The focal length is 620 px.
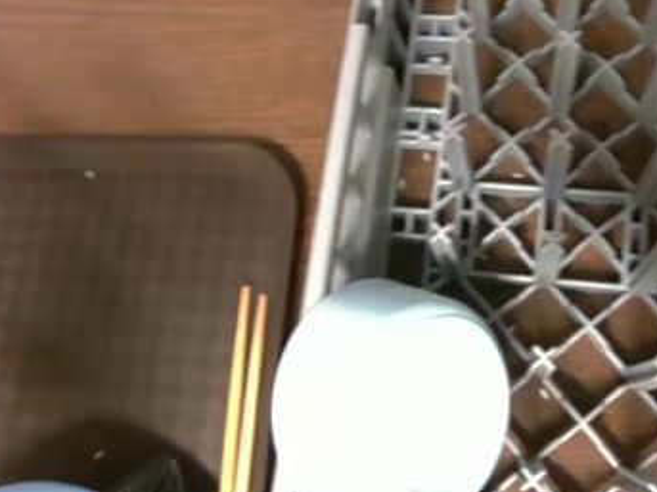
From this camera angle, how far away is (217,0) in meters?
0.481

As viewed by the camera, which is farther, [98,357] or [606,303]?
[98,357]

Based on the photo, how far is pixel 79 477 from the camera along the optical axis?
1.333 feet

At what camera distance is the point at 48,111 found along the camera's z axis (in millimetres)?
494

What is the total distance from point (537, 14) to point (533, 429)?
0.858 feet

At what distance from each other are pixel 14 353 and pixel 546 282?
0.348m

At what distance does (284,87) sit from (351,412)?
265mm

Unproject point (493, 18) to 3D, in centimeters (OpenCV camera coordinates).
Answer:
(10.9, -15.1, 40.7)

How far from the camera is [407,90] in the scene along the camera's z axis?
1.316 ft

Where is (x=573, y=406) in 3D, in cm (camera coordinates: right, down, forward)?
(13.8, 9.1, 33.0)

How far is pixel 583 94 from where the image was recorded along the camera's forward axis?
0.370 meters

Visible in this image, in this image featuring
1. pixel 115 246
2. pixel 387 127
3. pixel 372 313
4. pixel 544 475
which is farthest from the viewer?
pixel 115 246

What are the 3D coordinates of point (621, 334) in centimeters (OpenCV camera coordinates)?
(16.7, 5.0, 33.2)

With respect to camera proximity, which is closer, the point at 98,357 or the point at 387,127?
the point at 387,127

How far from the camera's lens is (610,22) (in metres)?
0.382

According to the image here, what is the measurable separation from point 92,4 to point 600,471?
0.484 meters

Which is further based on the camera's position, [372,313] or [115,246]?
[115,246]

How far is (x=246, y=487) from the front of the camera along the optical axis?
0.371 meters

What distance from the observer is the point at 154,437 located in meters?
0.399

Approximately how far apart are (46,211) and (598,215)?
36.9cm

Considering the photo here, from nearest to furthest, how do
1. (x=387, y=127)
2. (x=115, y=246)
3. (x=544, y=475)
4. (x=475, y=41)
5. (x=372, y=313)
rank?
1. (x=372, y=313)
2. (x=544, y=475)
3. (x=387, y=127)
4. (x=475, y=41)
5. (x=115, y=246)

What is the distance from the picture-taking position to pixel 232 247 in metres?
0.419

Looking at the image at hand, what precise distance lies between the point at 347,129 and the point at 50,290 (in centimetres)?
25.3
